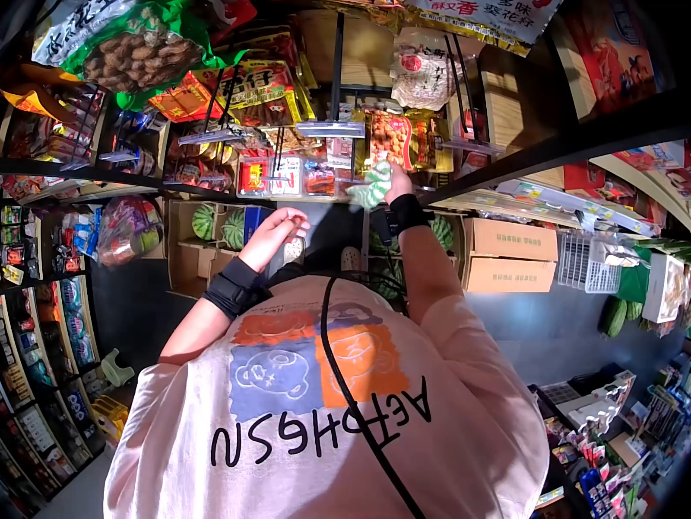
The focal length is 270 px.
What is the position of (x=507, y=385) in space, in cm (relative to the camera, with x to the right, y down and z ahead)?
(14.3, 10.7, 18.1)

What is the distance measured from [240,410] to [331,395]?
7.7 centimetres

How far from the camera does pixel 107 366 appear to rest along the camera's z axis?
127.6cm

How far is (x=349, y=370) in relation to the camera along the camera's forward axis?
21.5cm

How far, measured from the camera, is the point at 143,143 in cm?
61.1

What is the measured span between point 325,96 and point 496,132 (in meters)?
0.722

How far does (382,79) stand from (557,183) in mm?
527

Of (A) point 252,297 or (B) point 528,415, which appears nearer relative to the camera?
(B) point 528,415

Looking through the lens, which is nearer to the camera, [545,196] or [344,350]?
[344,350]

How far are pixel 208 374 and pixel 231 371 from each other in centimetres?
2.5

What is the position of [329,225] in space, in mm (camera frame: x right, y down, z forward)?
(-84, -176, 1387)

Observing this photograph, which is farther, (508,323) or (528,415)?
(508,323)

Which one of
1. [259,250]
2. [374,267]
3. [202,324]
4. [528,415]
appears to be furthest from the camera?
[374,267]

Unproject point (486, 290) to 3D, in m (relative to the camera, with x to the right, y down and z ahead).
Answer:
(0.687, 0.144, 1.165)

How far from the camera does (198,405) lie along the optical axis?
18.0cm

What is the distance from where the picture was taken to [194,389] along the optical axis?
0.196 m

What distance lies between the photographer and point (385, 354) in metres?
0.229

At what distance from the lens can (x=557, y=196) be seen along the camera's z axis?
56.7 centimetres

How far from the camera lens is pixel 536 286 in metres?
1.130

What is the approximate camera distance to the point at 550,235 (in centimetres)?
108.7

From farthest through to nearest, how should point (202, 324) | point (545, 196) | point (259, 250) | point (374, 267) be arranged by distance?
point (374, 267), point (545, 196), point (259, 250), point (202, 324)

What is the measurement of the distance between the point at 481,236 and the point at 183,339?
113.3 cm

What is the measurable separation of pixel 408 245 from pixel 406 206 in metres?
0.084
